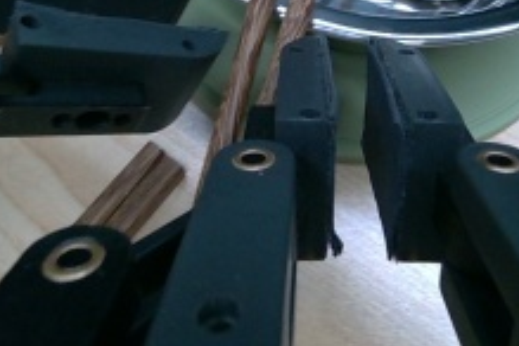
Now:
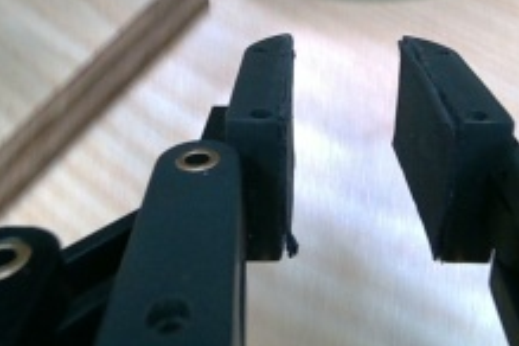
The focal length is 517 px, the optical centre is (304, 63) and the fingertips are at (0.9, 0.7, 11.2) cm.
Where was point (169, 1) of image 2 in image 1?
[146, 165]
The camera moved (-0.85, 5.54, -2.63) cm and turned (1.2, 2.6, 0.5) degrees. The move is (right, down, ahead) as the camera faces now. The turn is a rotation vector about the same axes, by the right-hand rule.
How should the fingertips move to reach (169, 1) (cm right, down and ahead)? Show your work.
Same point in image 1: (146, 165)
Lens distortion: small
Corrected for the turn = (146, 165) rotated by (-1.2, -2.6, -0.5) degrees = (120, 179)
Disparity in y = 179 − 1 = 178 px
Pixels from centre = 179 − 63 = 116 px
Depth = (focal length × move down − pixels from centre × move ahead) / disparity = (517 × 5.54 − 116 × (-2.63)) / 178 = (2864.18 − (-305.08)) / 178 = 3169.26 / 178 = 17.8 cm
Right of the camera = (x − centre x) × depth / focal length = (169 − 304) × 17.8 / 517 = -4.6 cm
Down from the camera = (y − centre y) × depth / focal length = (1 − 63) × 17.8 / 517 = -2.1 cm
From the fingertips = (right, down, depth) − fingertips = (-4.6, -2.1, 17.8) − (0.9, 0.7, 11.2) = (-5.5, -2.8, 6.6) cm
If I closed now, would that point be between the fingertips? no
